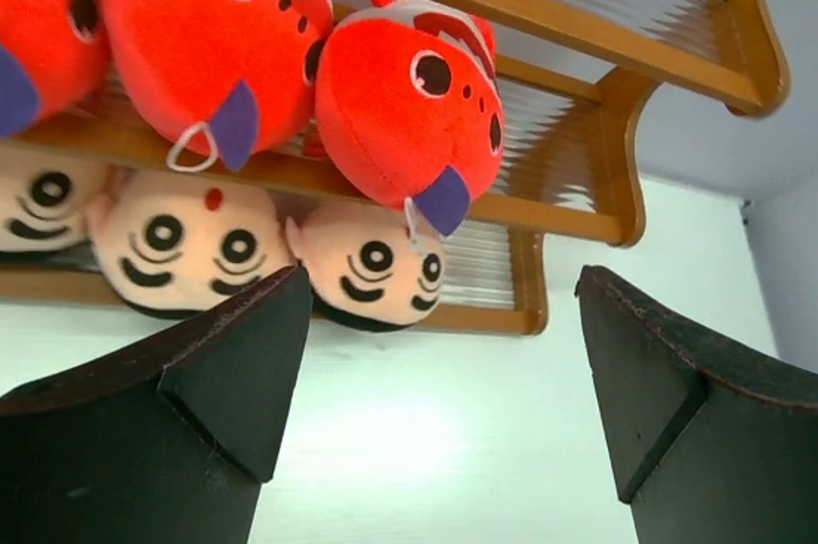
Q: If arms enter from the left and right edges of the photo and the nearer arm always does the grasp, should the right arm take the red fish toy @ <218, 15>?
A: No.
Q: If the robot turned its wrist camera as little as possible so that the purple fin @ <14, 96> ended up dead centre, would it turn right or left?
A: Left.
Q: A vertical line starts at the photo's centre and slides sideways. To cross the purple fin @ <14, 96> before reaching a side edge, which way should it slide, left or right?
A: Left.
